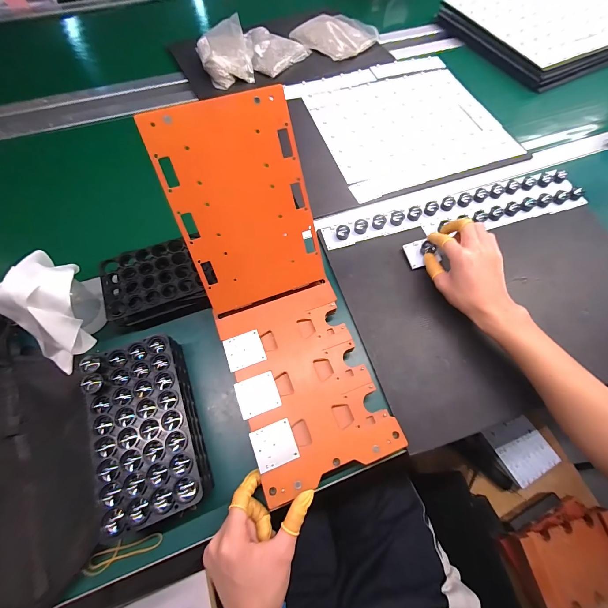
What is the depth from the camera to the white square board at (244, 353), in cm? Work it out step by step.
Opposite edges: (226, 357), (262, 344)
Real size across the line of sight ≈ 5.0 cm
Size in pixels = √((262 - 226)² + (357 - 344)²) = 38 px
Focal length ≈ 290 px
Distance from the camera = focal length × real size / size in pixels = 290 × 5.0 / 38 = 38.2 cm
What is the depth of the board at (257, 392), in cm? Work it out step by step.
Opposite edges: (237, 402), (277, 388)
Real size across the line of sight ≈ 5.2 cm
Size in pixels = √((277 - 237)² + (402 - 388)²) = 42 px
Distance from the camera = focal length × real size / size in pixels = 290 × 5.2 / 42 = 35.9 cm
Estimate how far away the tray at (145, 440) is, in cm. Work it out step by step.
Opposite edges: (116, 348), (156, 524)
Real size across the line of sight ≈ 21.0 cm
Size in pixels = √((156 - 116)² + (524 - 348)²) = 180 px
Distance from the camera = focal length × real size / size in pixels = 290 × 21.0 / 180 = 33.8 cm
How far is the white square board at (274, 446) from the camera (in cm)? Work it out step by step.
Opposite edges: (254, 453), (294, 437)
Real size across the line of sight ≈ 5.0 cm
Size in pixels = √((294 - 254)² + (453 - 437)²) = 43 px
Distance from the camera = focal length × real size / size in pixels = 290 × 5.0 / 43 = 33.7 cm
